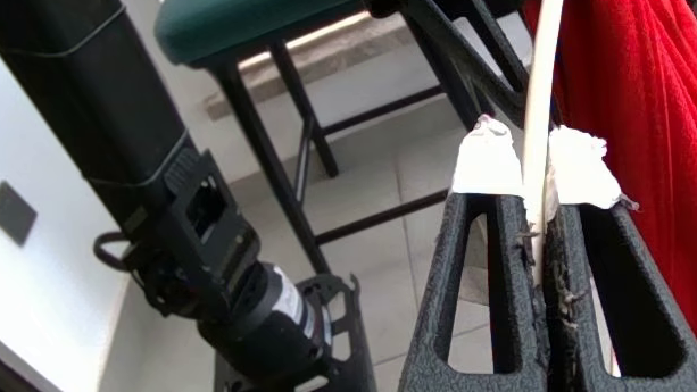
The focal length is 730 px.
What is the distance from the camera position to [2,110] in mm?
1497

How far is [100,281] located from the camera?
1594 millimetres

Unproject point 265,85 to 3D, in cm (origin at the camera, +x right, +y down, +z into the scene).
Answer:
(-17.2, -24.2, 165.6)

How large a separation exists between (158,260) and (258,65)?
3.741ft

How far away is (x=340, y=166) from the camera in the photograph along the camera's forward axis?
1.80 m

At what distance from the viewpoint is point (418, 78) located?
1.69 m

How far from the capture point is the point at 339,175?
1.78 m

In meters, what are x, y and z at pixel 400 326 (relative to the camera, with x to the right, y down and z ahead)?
(0.100, 0.236, 1.349)

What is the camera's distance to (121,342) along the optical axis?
1581 mm

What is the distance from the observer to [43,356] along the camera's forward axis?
137.7cm

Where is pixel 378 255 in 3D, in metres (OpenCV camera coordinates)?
(0.067, 0.119, 1.521)

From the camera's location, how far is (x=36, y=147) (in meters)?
1.55

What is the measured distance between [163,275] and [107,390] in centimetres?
100.9

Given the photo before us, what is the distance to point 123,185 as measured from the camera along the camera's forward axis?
1.634ft

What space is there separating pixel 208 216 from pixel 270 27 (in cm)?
58.9
